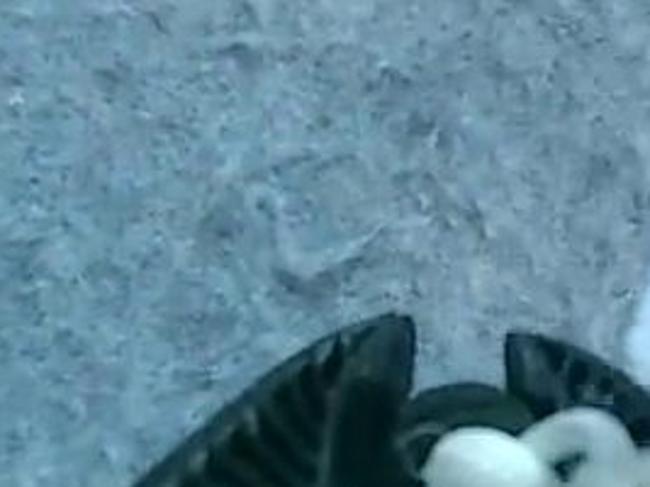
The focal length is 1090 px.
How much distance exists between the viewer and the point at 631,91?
23.3 centimetres

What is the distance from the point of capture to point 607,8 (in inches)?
9.47

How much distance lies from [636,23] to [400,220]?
78mm

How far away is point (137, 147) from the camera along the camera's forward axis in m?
0.209

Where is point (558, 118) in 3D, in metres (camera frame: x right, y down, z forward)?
(0.049, -0.026, 0.228)

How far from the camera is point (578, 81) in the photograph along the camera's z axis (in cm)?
23.2

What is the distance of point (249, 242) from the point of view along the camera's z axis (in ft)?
0.676

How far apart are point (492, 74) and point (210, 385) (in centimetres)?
8.6

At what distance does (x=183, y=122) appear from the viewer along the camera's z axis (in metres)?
0.212

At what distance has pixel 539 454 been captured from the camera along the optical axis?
105 mm

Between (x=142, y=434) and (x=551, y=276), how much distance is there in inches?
3.14

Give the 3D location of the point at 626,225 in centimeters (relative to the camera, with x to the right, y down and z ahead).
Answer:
(6.2, -0.3, 22.2)

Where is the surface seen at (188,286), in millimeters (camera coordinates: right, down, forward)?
(-23, 7, 202)

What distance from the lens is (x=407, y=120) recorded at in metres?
0.221

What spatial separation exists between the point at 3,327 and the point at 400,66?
88 millimetres

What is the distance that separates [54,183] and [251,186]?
0.109 ft

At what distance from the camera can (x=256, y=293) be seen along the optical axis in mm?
203

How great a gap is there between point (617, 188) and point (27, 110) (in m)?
0.114
